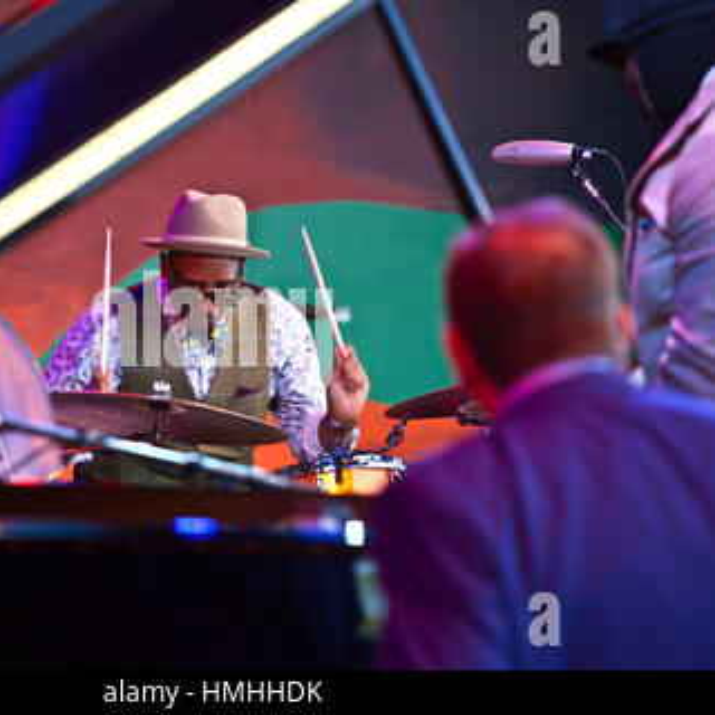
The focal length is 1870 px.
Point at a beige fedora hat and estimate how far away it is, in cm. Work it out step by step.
Location: (208, 226)
Edge pixels: (144, 240), (269, 253)
Size in pixels = √((269 − 144)² + (253 − 240)²) = 126 px
Real size ≈ 29.4 cm
Depth = focal length × real size ÷ size in pixels = 1870 × 29.4 ÷ 126 = 436.3 cm
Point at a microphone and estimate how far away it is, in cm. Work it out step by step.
Location: (559, 159)
Edge pixels: (501, 144), (626, 186)
Size in pixels = √((626 − 501)² + (186 − 144)²) = 132 px
Real size ≈ 27.1 cm
Depth = focal length × real size ÷ size in pixels = 1870 × 27.1 ÷ 132 = 383.9 cm
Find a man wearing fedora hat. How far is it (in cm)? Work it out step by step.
Location: (215, 340)
Edge pixels: (112, 298), (360, 412)
Size in pixels = √((360 − 112)² + (412 − 298)²) = 273 px
Real size ≈ 63.4 cm
Depth = focal length × real size ÷ size in pixels = 1870 × 63.4 ÷ 273 = 434.3 cm
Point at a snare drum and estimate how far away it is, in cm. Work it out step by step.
Location: (349, 472)
Edge pixels: (280, 474), (405, 468)
Size in pixels = √((405 − 280)² + (474 − 468)²) = 125 px
Real size ≈ 25.6 cm
Depth = focal length × real size ÷ size in pixels = 1870 × 25.6 ÷ 125 = 383.0 cm
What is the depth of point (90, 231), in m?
5.28
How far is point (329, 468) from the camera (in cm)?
381.2
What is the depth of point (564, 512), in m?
2.04
